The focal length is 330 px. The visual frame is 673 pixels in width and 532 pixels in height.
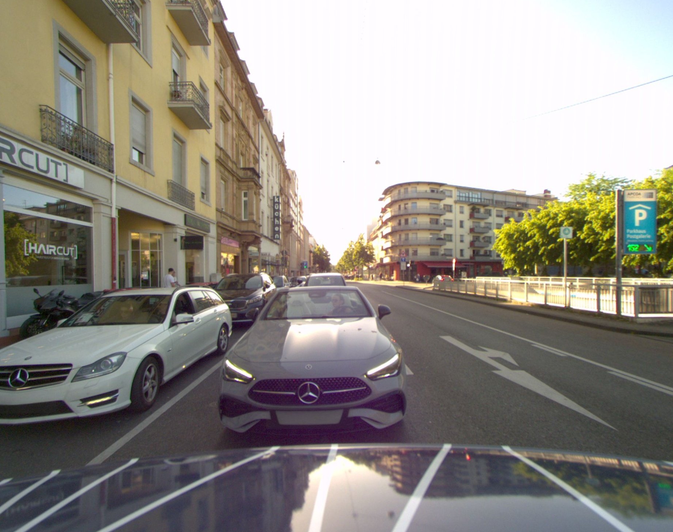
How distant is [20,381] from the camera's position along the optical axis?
321 cm

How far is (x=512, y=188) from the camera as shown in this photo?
77.5 m

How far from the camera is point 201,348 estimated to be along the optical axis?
5566 millimetres

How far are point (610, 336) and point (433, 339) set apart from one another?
4950mm

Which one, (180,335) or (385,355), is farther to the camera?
(180,335)

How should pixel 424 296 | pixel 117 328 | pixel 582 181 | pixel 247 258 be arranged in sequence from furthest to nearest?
pixel 582 181 → pixel 247 258 → pixel 424 296 → pixel 117 328

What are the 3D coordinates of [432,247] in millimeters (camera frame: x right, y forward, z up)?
(17777, 62012, 3346)

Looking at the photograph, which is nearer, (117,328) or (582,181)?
(117,328)

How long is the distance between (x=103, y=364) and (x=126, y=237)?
1160 cm

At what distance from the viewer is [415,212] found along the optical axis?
60.4 meters

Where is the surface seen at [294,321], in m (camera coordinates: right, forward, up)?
(-0.69, 5.41, -0.91)

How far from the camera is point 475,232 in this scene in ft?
219

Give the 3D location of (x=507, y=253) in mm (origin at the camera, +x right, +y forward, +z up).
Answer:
(17231, 33680, 1222)

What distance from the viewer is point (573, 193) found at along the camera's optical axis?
43.3 metres

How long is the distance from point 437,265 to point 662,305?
50.6m

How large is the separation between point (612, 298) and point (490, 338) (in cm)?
519

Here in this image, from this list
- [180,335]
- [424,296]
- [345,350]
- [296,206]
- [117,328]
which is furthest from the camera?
[296,206]

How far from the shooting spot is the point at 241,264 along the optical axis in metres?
23.8

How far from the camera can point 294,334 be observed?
3965mm

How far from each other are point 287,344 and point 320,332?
2.12 feet

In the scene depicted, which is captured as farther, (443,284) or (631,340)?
(443,284)

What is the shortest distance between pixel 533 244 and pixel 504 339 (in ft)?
85.5

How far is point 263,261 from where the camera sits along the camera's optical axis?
3393 cm
